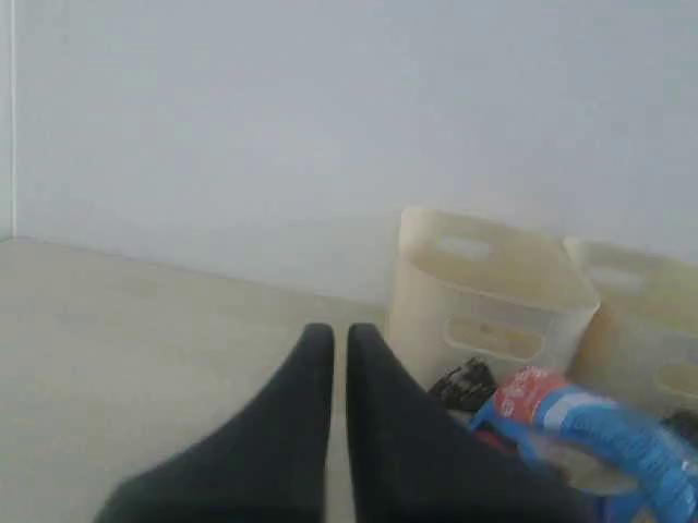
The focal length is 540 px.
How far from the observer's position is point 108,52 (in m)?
0.658

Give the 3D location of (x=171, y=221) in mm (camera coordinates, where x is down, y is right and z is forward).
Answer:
(-21, -235, 724)

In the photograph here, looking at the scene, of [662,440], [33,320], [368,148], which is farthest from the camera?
[368,148]

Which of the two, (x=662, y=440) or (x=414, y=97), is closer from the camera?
(x=662, y=440)

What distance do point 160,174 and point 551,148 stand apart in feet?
1.612

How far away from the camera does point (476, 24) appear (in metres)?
0.606

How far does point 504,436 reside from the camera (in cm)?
34.5

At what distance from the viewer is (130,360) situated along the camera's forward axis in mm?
525

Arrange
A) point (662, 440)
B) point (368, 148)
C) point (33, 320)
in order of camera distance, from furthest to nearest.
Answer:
point (368, 148), point (33, 320), point (662, 440)

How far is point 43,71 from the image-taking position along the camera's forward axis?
2.213 feet

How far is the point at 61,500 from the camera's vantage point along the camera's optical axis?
1.197 ft

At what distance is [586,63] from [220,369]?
0.518 meters

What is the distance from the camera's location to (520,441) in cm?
33.3

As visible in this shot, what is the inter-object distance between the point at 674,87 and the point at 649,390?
0.352 meters

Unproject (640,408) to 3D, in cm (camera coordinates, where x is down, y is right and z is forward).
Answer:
(14.8, 25.4, 46.9)

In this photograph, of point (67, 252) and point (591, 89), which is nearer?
point (591, 89)

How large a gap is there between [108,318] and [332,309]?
264 millimetres

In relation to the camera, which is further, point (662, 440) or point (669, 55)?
point (669, 55)

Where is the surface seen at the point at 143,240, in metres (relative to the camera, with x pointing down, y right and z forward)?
(0.004, -0.278, 0.737)

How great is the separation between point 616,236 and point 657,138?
0.125 meters

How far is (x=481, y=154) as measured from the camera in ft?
2.156

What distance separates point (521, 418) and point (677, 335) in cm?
18.7

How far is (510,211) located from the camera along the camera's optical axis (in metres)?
0.678
